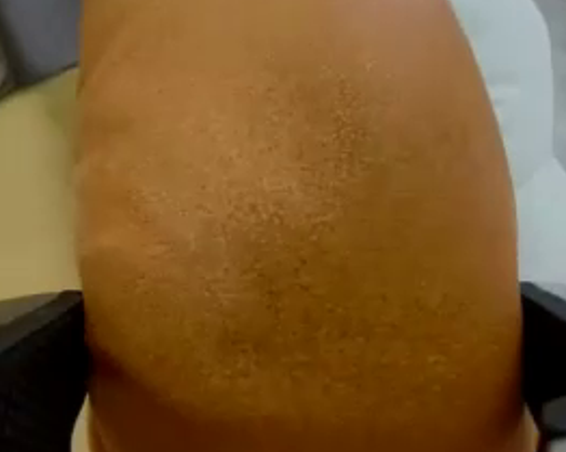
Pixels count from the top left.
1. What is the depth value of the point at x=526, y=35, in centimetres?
Around 20.0 centimetres
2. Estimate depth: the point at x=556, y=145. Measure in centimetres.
Around 57.3 centimetres
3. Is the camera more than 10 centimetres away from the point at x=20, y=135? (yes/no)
Yes
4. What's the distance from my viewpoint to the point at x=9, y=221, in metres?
Around 0.166 metres
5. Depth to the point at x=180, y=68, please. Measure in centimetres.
Around 9.5 centimetres
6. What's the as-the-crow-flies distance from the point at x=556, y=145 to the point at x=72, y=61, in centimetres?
Around 85.0 centimetres
